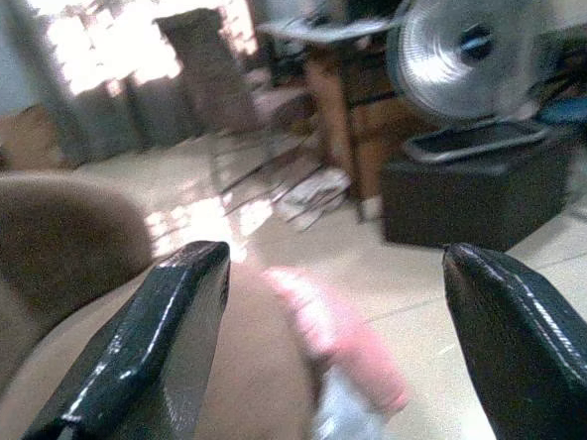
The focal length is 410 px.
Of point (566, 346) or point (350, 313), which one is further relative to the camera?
point (350, 313)

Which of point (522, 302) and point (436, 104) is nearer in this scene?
point (522, 302)

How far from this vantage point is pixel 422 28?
1.101m

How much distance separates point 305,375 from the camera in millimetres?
610

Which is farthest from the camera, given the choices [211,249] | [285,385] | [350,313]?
[350,313]

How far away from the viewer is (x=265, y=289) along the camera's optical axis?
0.771m

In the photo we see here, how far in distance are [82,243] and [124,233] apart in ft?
0.265

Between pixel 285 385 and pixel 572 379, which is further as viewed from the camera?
pixel 285 385

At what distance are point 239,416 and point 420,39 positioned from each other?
41.24 inches

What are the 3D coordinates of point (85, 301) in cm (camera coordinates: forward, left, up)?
(85.2, 43.2, -17.1)

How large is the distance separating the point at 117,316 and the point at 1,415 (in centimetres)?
73.1

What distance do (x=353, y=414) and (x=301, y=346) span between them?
0.155 meters

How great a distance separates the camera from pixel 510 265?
0.081m

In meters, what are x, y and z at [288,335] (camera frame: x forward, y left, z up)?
(0.668, 0.009, -0.191)

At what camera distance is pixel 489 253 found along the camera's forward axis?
8.9 centimetres

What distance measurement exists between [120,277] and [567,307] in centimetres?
92.0

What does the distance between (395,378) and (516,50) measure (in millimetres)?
917

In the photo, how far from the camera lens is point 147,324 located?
0.066 meters

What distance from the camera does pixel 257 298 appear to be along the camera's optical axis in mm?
737

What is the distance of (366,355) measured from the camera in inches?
30.60

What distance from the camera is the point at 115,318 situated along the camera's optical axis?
0.071 metres

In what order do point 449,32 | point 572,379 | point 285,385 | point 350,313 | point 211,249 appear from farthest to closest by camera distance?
point 449,32
point 350,313
point 285,385
point 211,249
point 572,379

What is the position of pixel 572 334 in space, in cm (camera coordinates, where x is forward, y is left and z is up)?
(6.1, -4.3, -1.8)
